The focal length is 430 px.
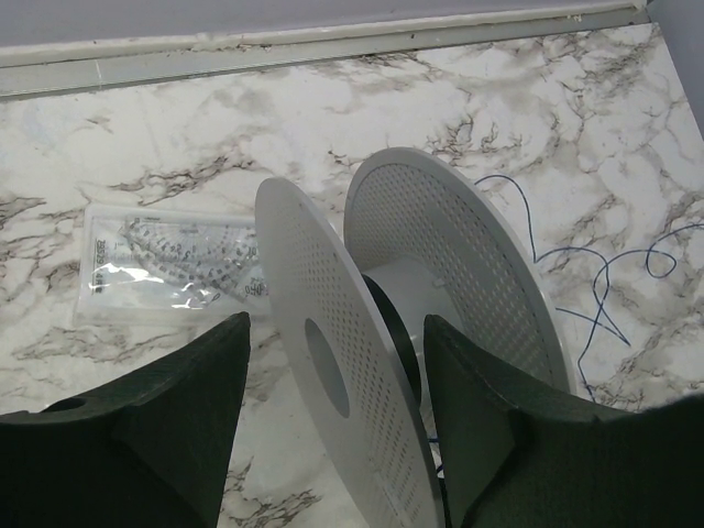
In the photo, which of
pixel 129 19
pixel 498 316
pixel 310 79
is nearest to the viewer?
pixel 498 316

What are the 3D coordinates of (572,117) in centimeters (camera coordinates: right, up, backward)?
(22.8, 16.0, -45.0)

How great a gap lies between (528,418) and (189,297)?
0.280m

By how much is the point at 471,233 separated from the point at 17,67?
1.074 feet

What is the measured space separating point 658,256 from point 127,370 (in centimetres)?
51.3

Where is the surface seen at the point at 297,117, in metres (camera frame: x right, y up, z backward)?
(-0.048, 0.124, -0.352)

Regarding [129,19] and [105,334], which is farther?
[129,19]

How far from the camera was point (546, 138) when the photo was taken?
1.422ft

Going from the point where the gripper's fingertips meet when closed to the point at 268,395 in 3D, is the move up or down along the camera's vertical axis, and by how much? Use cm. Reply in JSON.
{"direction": "down", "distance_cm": 7.2}

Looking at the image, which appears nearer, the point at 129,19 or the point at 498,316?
the point at 498,316

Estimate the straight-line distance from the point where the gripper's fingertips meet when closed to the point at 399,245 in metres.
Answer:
0.102

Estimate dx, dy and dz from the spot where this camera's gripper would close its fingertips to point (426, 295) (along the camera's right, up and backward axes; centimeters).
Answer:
(4.1, 0.6, -6.0)

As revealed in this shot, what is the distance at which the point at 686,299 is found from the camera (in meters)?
0.461

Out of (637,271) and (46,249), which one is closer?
(46,249)

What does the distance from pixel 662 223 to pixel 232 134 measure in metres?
0.455

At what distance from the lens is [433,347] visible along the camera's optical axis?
127 mm

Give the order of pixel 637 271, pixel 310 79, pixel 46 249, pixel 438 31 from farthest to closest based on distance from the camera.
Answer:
pixel 637 271, pixel 438 31, pixel 310 79, pixel 46 249

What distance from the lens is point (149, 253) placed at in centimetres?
29.8

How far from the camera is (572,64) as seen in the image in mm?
463

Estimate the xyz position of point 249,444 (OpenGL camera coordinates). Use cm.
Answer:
(-7.5, -12.3, -30.1)

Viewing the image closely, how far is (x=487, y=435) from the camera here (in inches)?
3.01

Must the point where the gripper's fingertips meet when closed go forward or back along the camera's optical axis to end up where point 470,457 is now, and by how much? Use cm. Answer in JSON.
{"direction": "back", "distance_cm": 6.1}

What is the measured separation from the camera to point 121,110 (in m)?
0.309

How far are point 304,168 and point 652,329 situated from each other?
38.6 centimetres

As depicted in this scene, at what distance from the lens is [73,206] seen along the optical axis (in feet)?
0.950

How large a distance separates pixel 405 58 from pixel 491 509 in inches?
15.65

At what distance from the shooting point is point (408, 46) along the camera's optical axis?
401 millimetres
